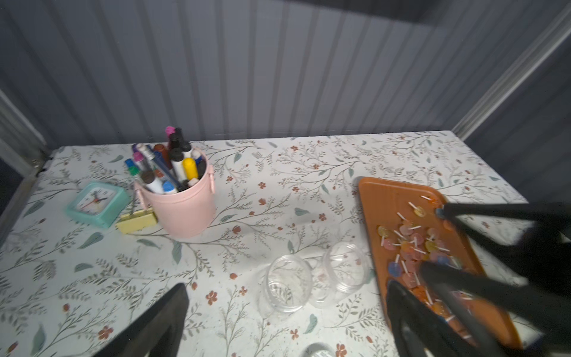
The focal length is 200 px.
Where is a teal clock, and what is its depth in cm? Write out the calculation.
Pixel: (100, 202)
Endpoints: (81, 191), (116, 218)
Size in pixels = √((116 - 81)² + (218 - 191)²) = 44 px
Physical size ≈ 7.0 cm
Distance from the camera = focal length × physical size / size in pixels = 200 × 7.0 / 44 = 31.8 cm
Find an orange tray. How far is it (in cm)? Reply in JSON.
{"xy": [387, 196], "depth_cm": 47.1}
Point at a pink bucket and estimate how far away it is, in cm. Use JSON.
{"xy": [185, 211], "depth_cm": 29.1}
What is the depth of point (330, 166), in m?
0.51
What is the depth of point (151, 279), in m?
0.30
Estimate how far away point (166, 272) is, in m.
0.30
